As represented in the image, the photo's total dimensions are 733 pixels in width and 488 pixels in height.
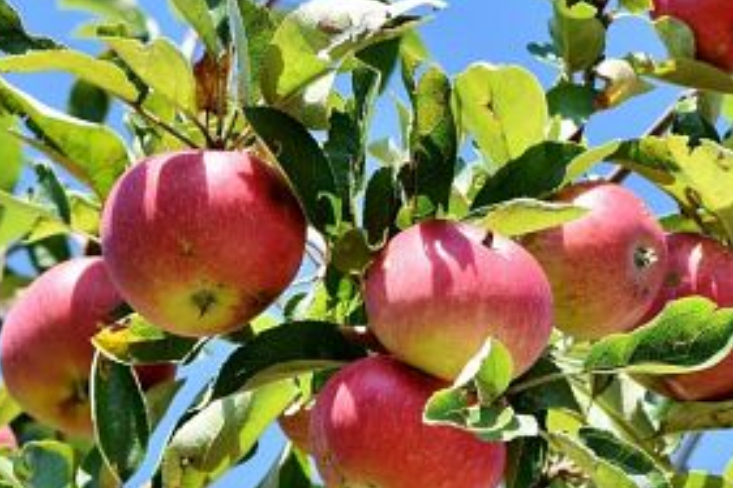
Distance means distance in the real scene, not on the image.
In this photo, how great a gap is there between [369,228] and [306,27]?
22 centimetres

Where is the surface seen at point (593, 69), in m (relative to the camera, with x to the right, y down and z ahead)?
(0.27, -0.21, 2.53)

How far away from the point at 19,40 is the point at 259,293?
1.45 feet

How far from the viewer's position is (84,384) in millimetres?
2636

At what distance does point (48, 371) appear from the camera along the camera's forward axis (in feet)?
8.57

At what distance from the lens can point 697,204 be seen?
2.61m

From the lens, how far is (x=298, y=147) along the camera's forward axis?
7.14 feet

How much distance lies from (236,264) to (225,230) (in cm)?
4

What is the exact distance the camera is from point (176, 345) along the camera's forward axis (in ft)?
7.81

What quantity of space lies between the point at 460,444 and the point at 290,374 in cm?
20

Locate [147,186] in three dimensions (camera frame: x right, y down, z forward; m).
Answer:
(-0.22, -0.06, 2.20)

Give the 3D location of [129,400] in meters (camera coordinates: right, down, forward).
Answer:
(-0.27, 0.18, 2.44)

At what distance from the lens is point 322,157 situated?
2195mm

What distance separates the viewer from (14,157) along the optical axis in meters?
3.38

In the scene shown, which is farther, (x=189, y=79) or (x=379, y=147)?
(x=379, y=147)

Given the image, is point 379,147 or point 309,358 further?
point 379,147

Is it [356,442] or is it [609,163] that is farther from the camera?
[609,163]

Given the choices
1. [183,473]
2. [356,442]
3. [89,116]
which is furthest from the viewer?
[89,116]

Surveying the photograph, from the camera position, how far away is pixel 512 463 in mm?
2261

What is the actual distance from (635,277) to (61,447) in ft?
2.36

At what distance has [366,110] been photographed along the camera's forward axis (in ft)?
7.47

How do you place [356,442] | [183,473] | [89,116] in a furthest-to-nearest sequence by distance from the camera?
[89,116] → [183,473] → [356,442]

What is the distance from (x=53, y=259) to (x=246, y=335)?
0.98 m
